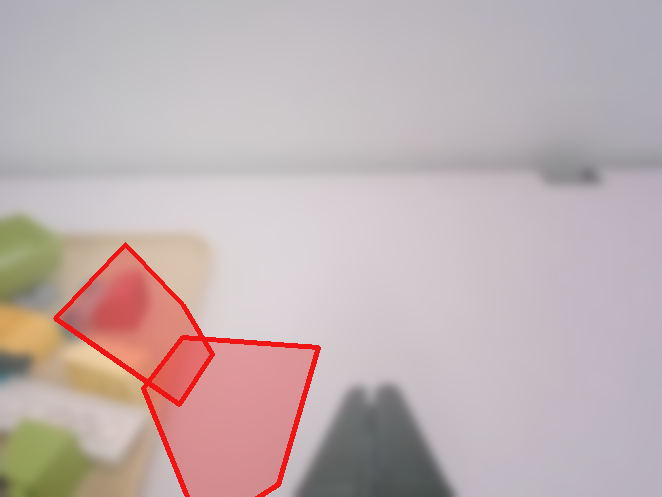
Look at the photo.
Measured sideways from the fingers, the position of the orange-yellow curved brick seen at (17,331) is 227 millimeters to the left.
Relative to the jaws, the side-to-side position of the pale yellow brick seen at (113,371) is 145 millimeters to the left.
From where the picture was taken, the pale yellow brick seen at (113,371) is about 294 millimeters away.
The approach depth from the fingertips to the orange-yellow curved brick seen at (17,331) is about 200 millimeters.
